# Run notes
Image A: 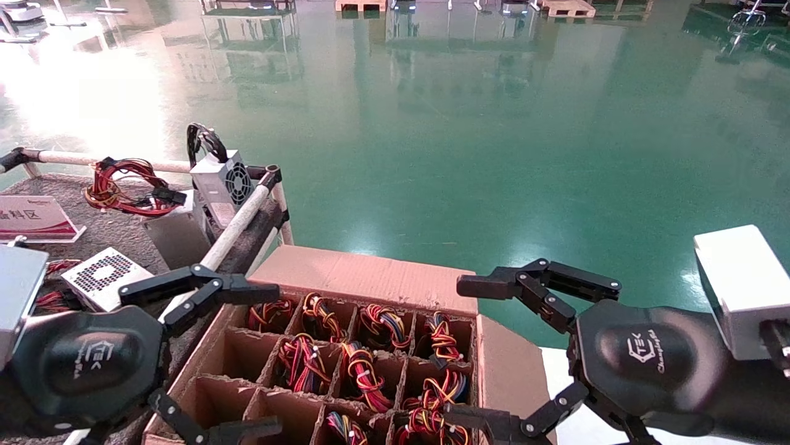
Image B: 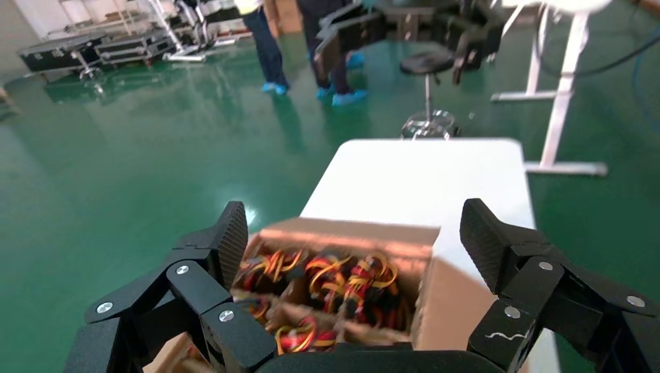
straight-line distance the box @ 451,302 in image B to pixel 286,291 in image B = 7.8 inches
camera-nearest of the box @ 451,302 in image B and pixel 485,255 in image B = Pixel 485,255 in image B
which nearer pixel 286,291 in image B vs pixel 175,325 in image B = Pixel 175,325 in image B
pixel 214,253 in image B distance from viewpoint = 4.7 inches
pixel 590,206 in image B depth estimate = 60.1 inches
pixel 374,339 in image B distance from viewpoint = 14.3 inches
